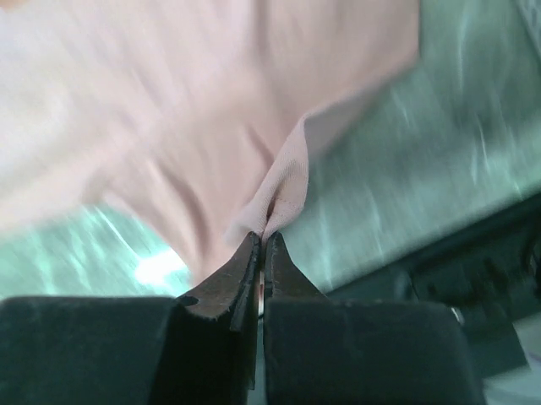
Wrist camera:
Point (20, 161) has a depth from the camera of 224 mm.
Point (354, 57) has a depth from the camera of 197 mm.
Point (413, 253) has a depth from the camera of 229 mm.
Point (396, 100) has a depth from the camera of 203 mm.
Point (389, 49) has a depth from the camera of 195 mm.
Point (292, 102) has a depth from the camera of 206 mm.
